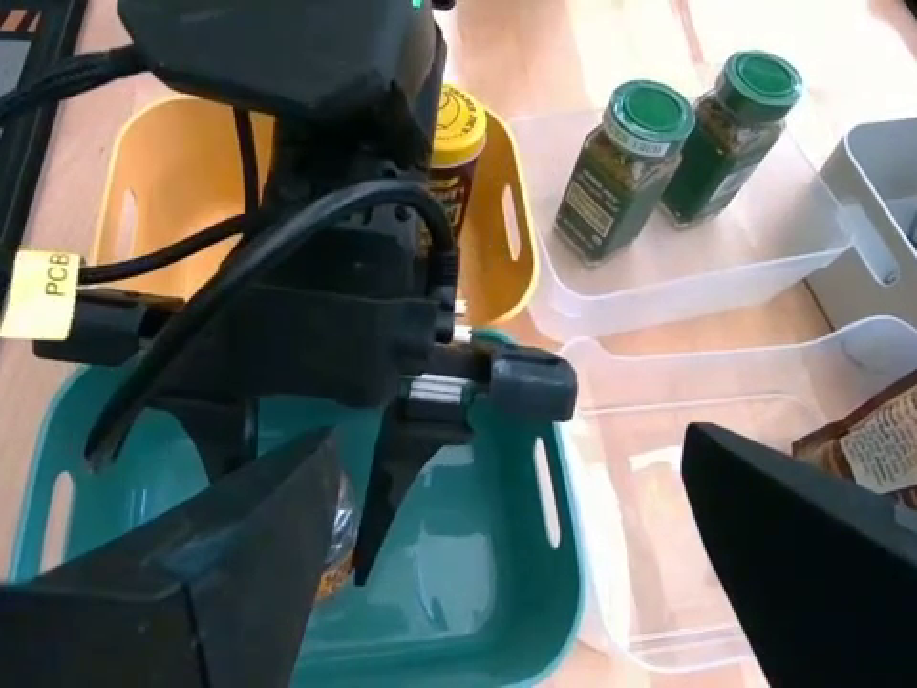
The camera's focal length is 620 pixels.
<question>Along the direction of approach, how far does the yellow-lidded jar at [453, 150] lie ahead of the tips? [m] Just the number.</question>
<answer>0.210</answer>
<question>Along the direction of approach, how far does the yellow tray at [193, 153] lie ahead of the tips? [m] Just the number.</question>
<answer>0.273</answer>
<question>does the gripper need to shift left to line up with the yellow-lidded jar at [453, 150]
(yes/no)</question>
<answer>Yes.</answer>
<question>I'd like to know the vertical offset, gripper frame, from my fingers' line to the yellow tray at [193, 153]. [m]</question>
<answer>0.034 up</answer>
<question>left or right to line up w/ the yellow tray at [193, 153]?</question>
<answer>left</answer>
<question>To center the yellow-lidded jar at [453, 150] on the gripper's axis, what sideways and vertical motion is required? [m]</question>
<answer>0.012 left / 0.039 up</answer>
